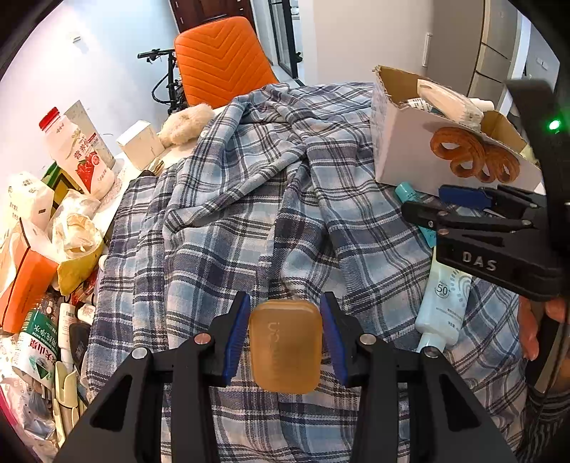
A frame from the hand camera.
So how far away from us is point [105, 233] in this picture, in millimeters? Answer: 227 millimeters
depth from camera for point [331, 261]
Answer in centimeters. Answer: 17.0 centimeters
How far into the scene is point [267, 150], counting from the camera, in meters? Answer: 0.254 meters
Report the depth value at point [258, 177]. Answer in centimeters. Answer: 20.9 centimeters
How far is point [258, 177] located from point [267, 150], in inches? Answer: 2.6 inches
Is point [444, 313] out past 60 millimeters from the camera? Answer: yep
